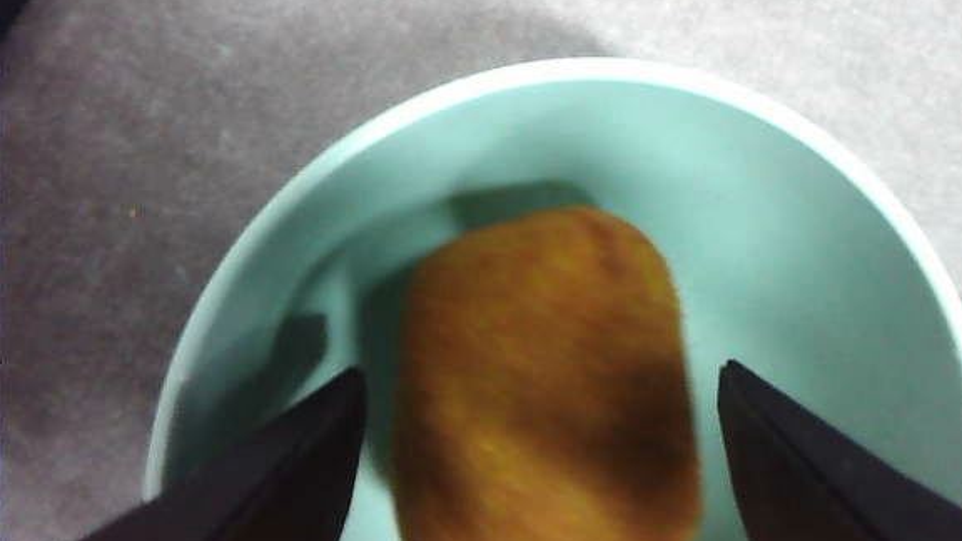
Input: How distant is the yellowish fruit from the gripper fingertips? I need it in m. Leave out the unit.
Output: 0.010
Input: Which direction along the image's vertical axis must the gripper shift to point at the bowl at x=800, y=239?
Output: up
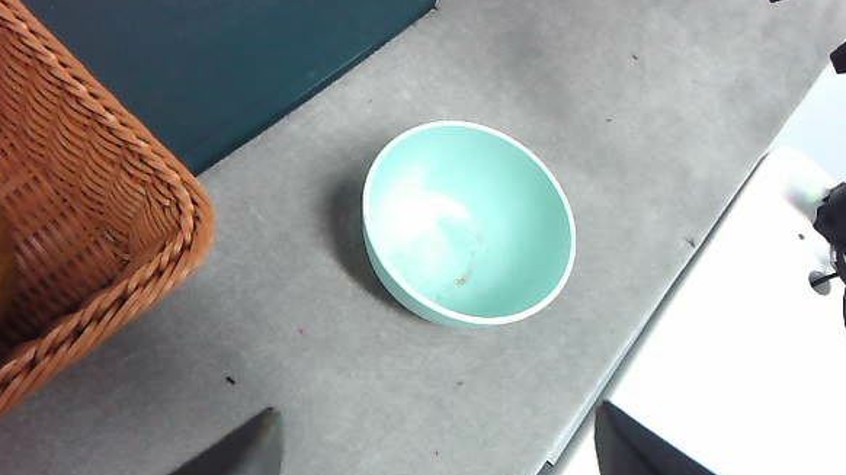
Input: How distant is the plate at x=211, y=34 from the gripper fingertips? I need it in m. Leave out the unit.
Output: 0.357
